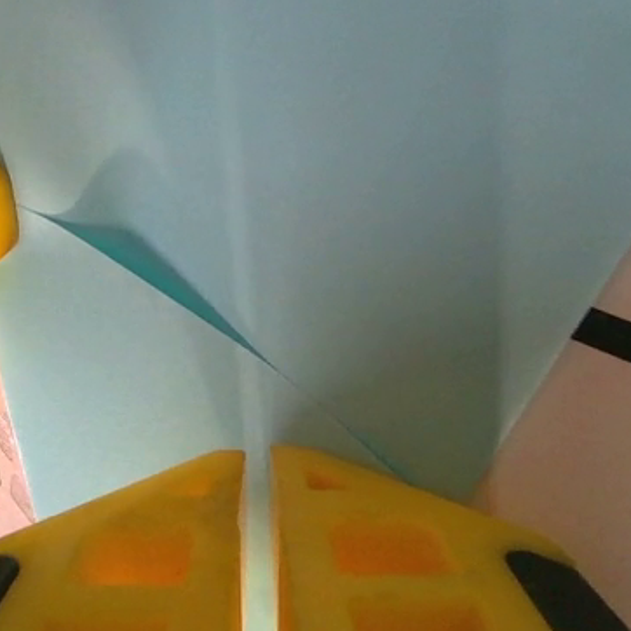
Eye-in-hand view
<question>You're looking through the wrist camera. How would you move to aim straight at the paper seen at (384, 67)?</question>
<answer>Slide 1.5 centimeters right and 5.3 centimeters up.</answer>
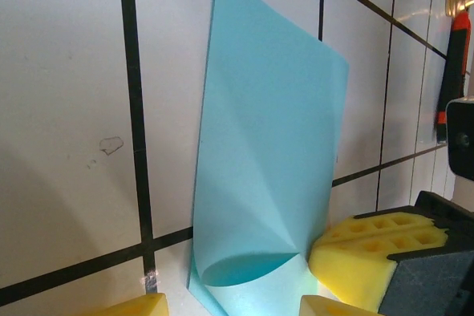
<question>You're looking through the wrist camera. How would you move to aim straight at the paper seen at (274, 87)?</question>
<answer>Slide 1.7 centimeters right and 5.4 centimeters up.</answer>
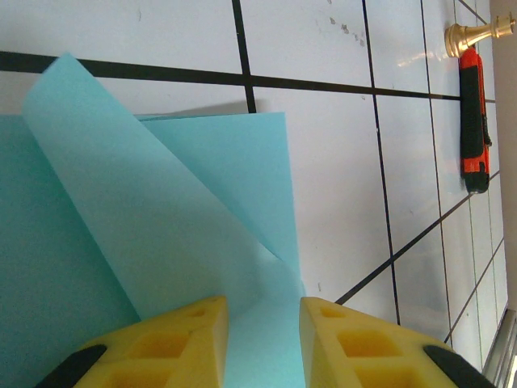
<question>You're looking through the wrist camera. How would you move to aim straight at the blue paper seen at (174, 248)?</question>
<answer>Slide 2.3 centimeters left and 2.3 centimeters up.</answer>
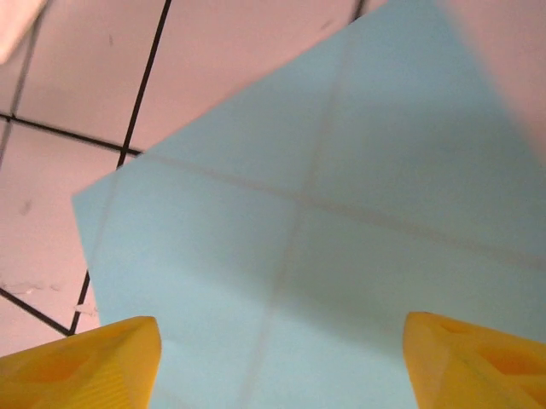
<question>You're looking through the wrist camera. How would you move to aim straight at the paper seen at (361, 191)?</question>
<answer>Slide 3.1 centimeters right and 2.1 centimeters up.</answer>
